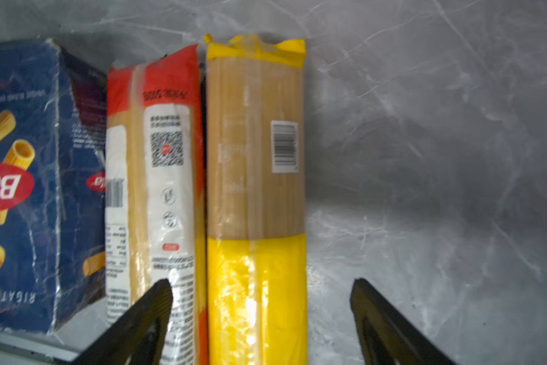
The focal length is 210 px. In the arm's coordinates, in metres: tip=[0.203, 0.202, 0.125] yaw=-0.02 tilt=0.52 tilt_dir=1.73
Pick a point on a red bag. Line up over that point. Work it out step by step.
Red bag: at (155, 180)
Spot straight below the gripper: (264, 245)
Gap right in the image ≈ -0.076 m
Gap up in the image ≈ 0.044 m
Image right, in the arm's axes = (cos(yaw), sin(yaw)) = (cos(-0.02), sin(-0.02)) = (1.000, -0.020)
Image up, in the arm's axes = (-sin(yaw), cos(yaw)) = (0.020, 1.000)
Move = gap right × image right + gap up × image up = -0.076 × (1.000, -0.020) + 0.044 × (0.020, 1.000) = (-0.075, 0.046) m
New position = tip + move = (0.203, 0.202) + (-0.075, 0.046) = (0.128, 0.248) m
Length of the move = √((-0.075)² + 0.046²) = 0.088 m
Lined up already (within 0.02 m)? 0.088 ≥ 0.02, so no
